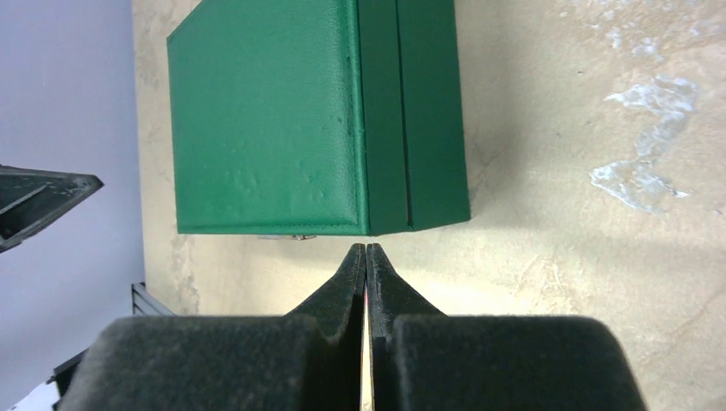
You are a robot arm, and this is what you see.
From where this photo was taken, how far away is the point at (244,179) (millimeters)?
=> I'd estimate 233 mm.
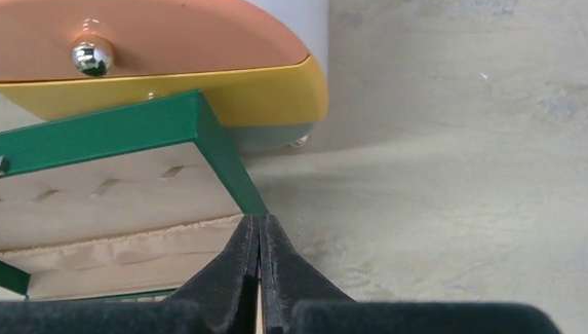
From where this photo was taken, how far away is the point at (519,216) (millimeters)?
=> I'd estimate 369 mm.
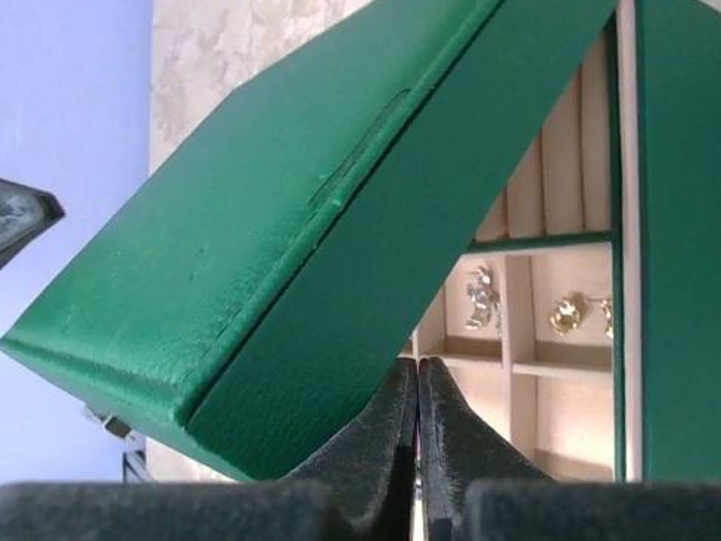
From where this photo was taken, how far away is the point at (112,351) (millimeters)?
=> I'd estimate 156 mm.
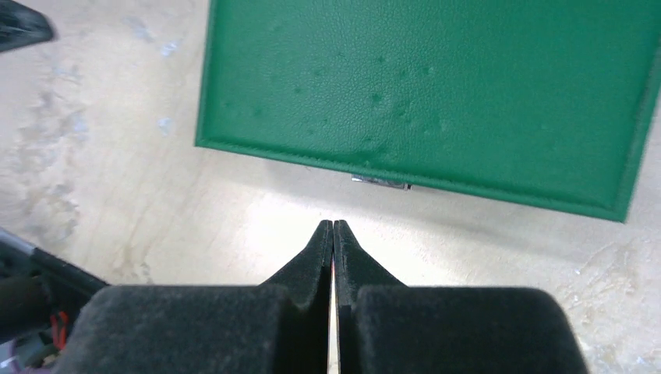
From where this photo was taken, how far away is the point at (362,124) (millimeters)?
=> I'd estimate 173 mm.
